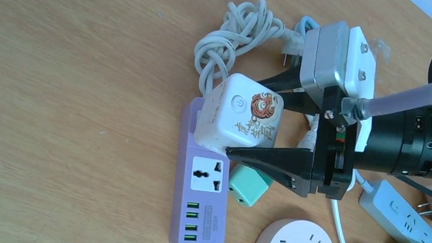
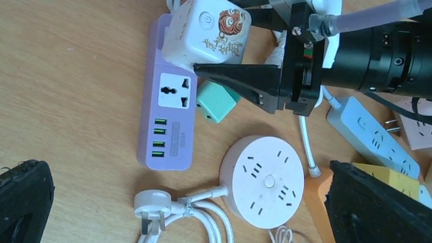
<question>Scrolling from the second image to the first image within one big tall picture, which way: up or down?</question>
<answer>up</answer>
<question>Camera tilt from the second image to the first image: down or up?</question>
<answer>up</answer>
